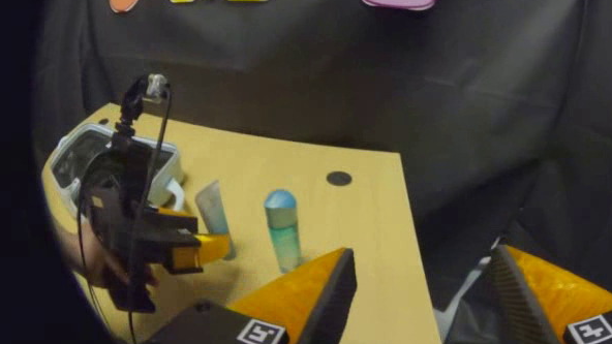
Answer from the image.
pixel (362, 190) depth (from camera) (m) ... 0.69
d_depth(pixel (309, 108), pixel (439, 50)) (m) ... 0.15
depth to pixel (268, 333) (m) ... 0.08
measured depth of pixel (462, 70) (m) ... 0.70
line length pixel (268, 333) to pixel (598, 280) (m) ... 0.87
